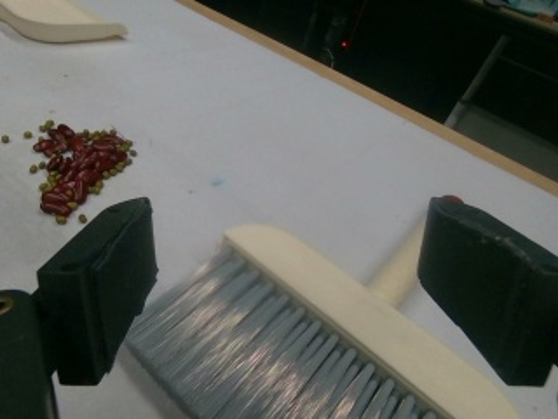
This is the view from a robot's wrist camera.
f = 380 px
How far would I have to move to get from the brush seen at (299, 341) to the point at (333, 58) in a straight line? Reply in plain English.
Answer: It comes to 1970 mm.
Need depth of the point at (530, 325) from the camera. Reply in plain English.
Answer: 70 mm from the camera.
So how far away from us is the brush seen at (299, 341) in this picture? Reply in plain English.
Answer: It's about 175 mm away.
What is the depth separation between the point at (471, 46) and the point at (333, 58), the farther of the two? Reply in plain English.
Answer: by 417 mm
